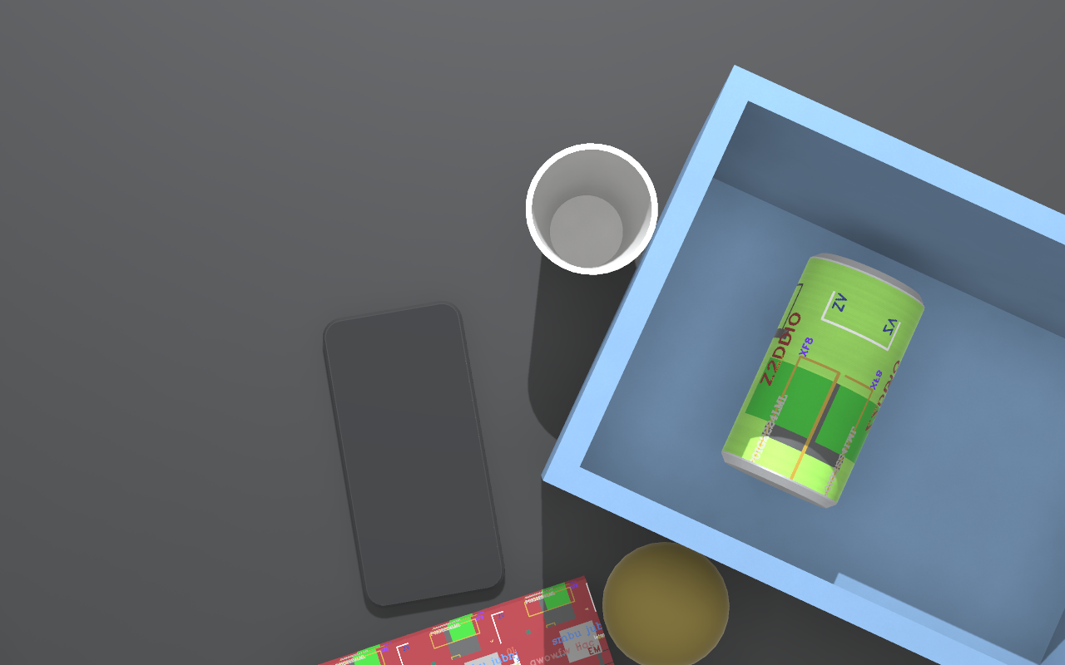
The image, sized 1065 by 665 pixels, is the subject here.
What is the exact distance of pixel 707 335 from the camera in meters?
1.045

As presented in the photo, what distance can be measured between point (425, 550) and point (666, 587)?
13.9cm

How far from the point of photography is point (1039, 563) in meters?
1.037

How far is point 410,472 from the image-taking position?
3.397 feet

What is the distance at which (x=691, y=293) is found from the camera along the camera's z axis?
1047mm

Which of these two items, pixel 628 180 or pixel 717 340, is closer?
pixel 628 180

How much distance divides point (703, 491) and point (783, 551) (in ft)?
0.177

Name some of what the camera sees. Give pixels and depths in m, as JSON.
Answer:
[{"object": "cup", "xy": [591, 209], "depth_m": 1.049}]

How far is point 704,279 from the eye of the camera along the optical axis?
3.436 ft

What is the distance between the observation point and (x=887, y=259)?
3.438ft

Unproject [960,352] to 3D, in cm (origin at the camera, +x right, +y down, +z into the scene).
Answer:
(23.4, 1.1, 104.5)

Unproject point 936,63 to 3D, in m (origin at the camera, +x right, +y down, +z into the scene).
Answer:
(0.224, -0.149, 1.058)

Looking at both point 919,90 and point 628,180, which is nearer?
point 628,180

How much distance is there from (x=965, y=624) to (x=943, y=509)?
0.207ft

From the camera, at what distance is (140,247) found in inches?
41.40

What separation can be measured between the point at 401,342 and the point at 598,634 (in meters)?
0.190

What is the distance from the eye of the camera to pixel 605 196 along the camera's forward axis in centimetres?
104.1
